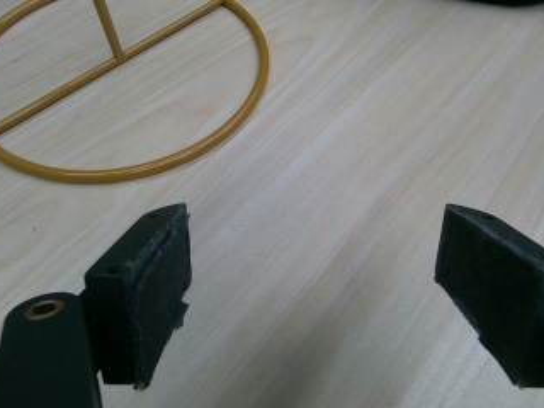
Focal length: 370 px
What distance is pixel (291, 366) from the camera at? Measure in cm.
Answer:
about 13.2 centimeters
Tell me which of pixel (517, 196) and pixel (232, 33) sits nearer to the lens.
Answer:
pixel (517, 196)
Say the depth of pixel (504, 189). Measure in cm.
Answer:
about 17.1 centimeters
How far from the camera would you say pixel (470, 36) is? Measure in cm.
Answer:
about 22.8 centimeters
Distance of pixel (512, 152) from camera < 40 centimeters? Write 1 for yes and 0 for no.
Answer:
1
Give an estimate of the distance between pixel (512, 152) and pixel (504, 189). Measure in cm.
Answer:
about 2.5 centimeters
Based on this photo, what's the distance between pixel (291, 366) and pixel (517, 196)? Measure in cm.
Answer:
about 13.1 centimeters
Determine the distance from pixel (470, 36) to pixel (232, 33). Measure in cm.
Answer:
about 14.9 centimeters
